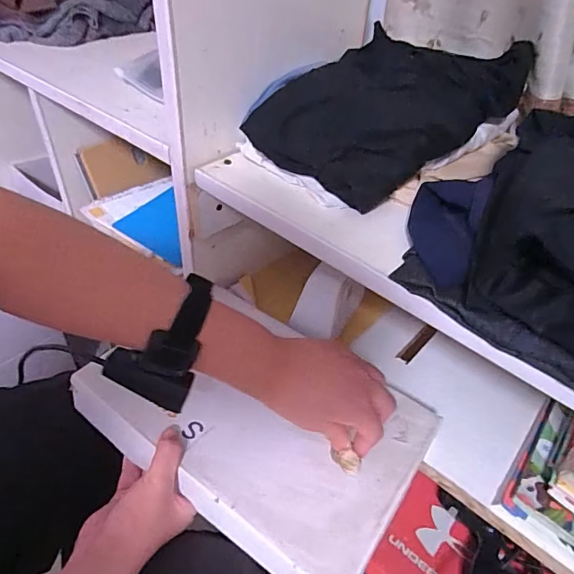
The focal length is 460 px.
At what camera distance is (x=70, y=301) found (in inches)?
11.85

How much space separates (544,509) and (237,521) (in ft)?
0.906

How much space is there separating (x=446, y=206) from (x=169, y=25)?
28.6 centimetres

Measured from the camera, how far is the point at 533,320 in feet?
0.922

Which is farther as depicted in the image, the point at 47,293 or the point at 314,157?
the point at 314,157

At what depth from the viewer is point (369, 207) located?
0.418 metres

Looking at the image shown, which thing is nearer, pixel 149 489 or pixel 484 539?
pixel 149 489

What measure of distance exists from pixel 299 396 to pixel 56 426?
0.257 meters

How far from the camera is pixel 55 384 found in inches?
18.79

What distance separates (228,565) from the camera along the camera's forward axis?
360mm

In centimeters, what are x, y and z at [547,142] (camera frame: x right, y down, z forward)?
(20.8, -11.6, 36.8)

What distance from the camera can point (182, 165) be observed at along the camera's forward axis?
46.0cm

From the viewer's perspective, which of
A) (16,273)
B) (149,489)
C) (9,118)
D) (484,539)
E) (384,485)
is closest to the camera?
(16,273)

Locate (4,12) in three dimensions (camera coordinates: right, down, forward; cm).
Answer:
(-41.4, -40.2, 67.5)

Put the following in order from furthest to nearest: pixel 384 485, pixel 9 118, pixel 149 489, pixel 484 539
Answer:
pixel 9 118, pixel 484 539, pixel 384 485, pixel 149 489

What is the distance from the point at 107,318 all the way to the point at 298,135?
0.775 ft

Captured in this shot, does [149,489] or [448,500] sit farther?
[448,500]

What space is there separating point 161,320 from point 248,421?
17.0 cm

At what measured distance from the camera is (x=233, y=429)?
43.7cm

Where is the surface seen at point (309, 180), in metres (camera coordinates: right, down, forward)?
(0.021, -0.101, 0.436)

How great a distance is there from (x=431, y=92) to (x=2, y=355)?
798mm

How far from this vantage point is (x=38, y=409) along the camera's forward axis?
0.460 metres

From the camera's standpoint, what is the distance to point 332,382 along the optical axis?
1.212 feet
